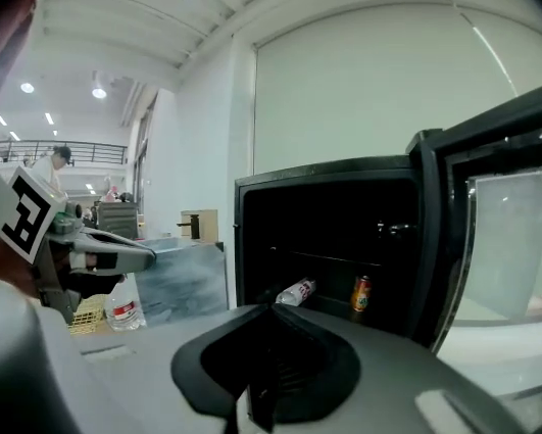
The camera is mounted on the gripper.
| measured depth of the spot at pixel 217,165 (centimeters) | 104 |
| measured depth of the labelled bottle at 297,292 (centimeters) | 47 |
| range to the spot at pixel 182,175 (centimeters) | 139 |
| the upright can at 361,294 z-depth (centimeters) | 40 |
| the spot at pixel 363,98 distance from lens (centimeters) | 68 |
